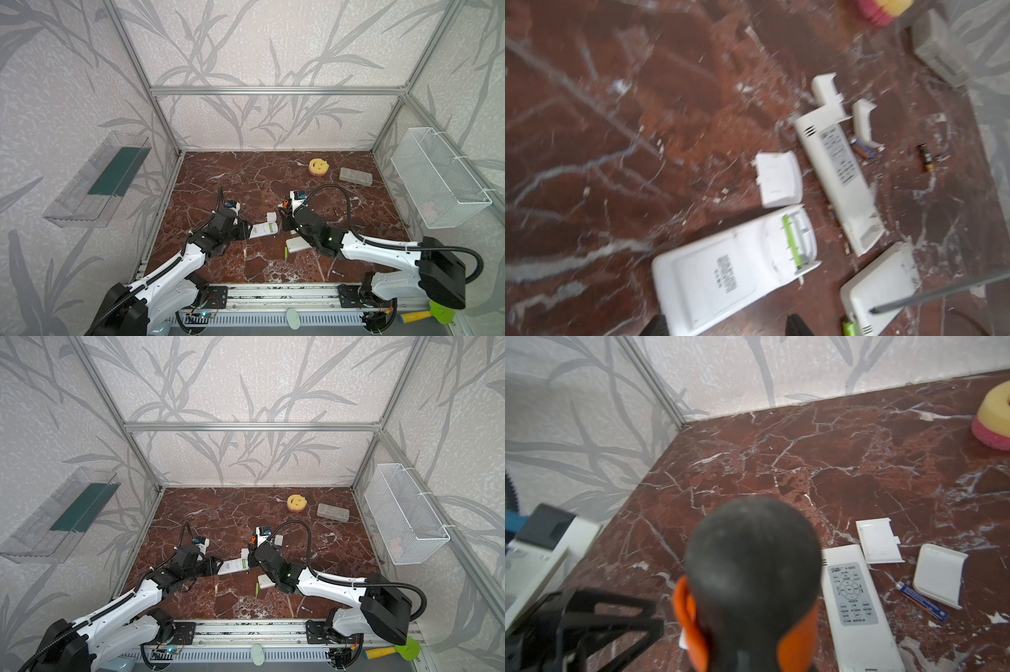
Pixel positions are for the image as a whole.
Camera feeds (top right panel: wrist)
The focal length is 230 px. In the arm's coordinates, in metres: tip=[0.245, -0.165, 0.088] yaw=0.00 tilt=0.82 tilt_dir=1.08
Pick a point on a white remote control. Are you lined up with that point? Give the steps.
White remote control: pixel (720, 277)
Where the gripper would land, going straight down: (682, 304)
Error right in the image ≈ 0.027 m
Error up in the image ≈ 0.015 m
Image right, in the arm's axes = (cos(yaw), sin(yaw)) = (cos(0.00), sin(0.00)) = (1.000, 0.000)
Image up, in the arm's axes = (-sin(yaw), cos(yaw)) = (0.000, 1.000)
Move = error right * image right + error up * image up = 0.027 * (1.000, 0.000) + 0.015 * (0.000, 1.000) = (0.027, 0.015) m
Target = tip + move = (0.245, -0.165) + (0.027, 0.015) = (0.272, -0.150) m
Length of the move = sqrt(0.027^2 + 0.015^2) = 0.031 m
Lined up (within 0.02 m)? 0.031 >= 0.02, so no
